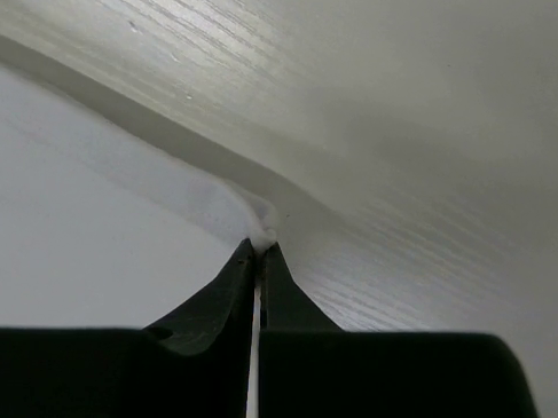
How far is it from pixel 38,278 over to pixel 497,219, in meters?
About 0.183 meters, straight-line.
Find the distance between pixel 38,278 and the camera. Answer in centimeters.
Depth: 18.9 centimeters.
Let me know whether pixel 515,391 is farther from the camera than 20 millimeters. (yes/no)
yes
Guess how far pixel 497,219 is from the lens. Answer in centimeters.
Estimated at 15.8 centimeters.
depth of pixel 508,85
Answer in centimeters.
It's about 14.1 centimeters away.
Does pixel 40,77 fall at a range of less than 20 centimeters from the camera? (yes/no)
yes
